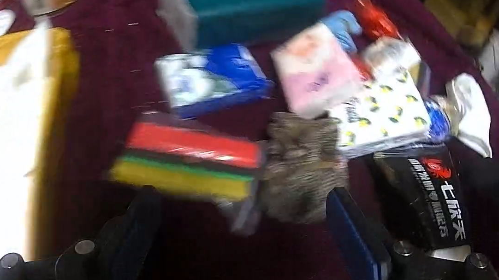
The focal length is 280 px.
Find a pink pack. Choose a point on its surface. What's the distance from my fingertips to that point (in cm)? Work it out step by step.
Where the fingertips would meet: at (243, 188), depth ≈ 13.1 cm
Pink pack: at (315, 69), depth ≈ 20.5 cm
Ahead = object depth - fingertip depth = 20.5 - 13.1 = 7.4 cm
Right of the fingertips ≈ 5.4 cm
Down from the fingertips ≈ -6.8 cm
Total distance = sqrt(ahead^2 + right^2 + down^2) = sqrt(7.4^2 + 5.4^2 + (-6.8)^2) = 11.4 cm
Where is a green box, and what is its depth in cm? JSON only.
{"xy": [244, 0], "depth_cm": 22.8}
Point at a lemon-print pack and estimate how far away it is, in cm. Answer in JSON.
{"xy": [384, 115], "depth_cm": 18.4}
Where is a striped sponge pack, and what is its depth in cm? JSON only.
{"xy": [188, 161], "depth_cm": 16.7}
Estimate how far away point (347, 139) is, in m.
0.188
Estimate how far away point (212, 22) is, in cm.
21.4
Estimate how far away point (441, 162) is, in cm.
17.9
